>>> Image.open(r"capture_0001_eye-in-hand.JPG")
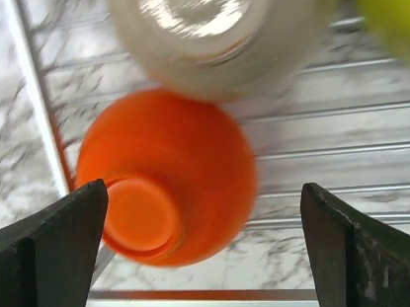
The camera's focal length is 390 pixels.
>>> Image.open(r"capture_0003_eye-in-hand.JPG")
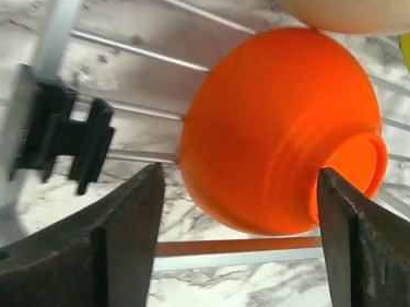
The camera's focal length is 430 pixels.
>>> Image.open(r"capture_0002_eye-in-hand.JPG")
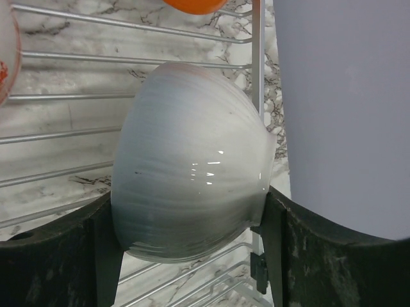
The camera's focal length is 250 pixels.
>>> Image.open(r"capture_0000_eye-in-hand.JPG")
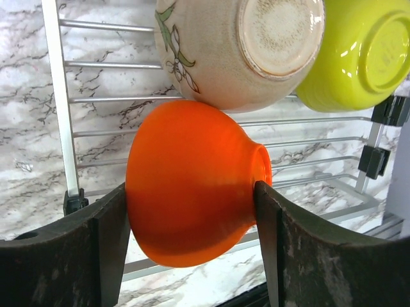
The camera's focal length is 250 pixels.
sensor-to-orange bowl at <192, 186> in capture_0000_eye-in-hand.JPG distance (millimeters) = 124
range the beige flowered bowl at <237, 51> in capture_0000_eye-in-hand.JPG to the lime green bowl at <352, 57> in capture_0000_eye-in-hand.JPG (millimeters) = 108
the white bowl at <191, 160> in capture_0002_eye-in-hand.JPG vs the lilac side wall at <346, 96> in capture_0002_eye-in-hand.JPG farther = lilac side wall
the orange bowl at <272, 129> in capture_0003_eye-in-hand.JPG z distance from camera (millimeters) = 167
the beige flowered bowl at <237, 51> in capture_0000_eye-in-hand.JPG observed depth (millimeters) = 131
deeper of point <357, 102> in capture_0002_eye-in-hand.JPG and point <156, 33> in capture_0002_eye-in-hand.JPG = point <357, 102> in capture_0002_eye-in-hand.JPG
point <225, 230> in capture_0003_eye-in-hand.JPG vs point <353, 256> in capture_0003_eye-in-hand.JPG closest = point <353, 256> in capture_0003_eye-in-hand.JPG
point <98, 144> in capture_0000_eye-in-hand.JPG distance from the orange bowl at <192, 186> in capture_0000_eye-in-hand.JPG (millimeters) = 136
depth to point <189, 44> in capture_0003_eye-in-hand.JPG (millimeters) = 230
